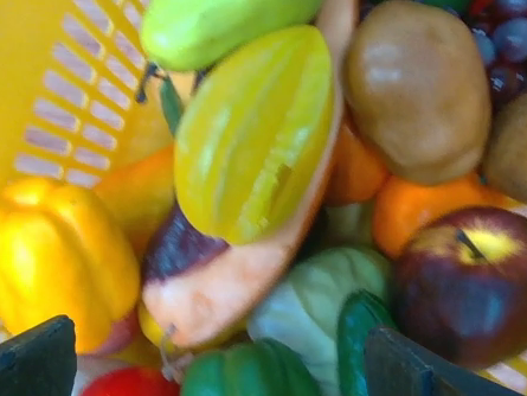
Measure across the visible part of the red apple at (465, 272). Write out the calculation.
Actual span ~ 6.6 cm
Endpoints: (434, 220), (514, 354)
Span in the image = sqrt((514 - 434)**2 + (354 - 220)**2) = 156 px
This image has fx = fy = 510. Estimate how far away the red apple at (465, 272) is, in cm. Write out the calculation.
Distance = focal length * actual span / span in the image = 510 * 6.6 / 156 = 21.6 cm
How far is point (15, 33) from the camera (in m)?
0.23
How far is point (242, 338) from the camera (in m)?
0.28
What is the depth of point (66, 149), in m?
0.29
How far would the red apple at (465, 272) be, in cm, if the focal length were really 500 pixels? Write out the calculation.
Distance = focal length * actual span / span in the image = 500 * 6.6 / 156 = 21.2 cm
